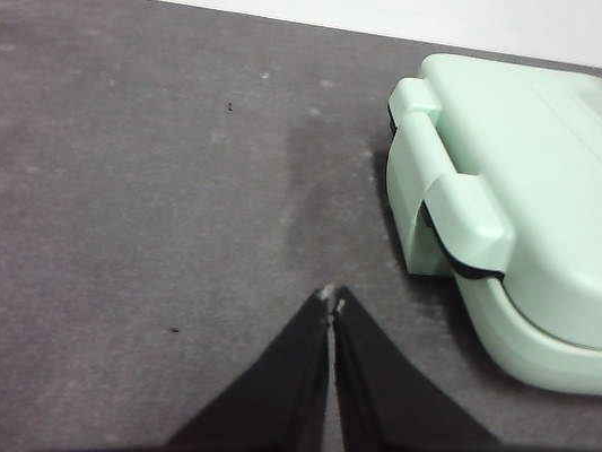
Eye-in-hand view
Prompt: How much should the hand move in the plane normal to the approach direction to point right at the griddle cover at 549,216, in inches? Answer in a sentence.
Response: To center the griddle cover at 549,216 on the tool axis, the gripper moves 3.7 inches right and 0.9 inches down.

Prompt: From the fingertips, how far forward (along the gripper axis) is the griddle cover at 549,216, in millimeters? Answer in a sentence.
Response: Along the tool axis, the griddle cover at 549,216 sits beyond the tool tip by 102 millimeters.

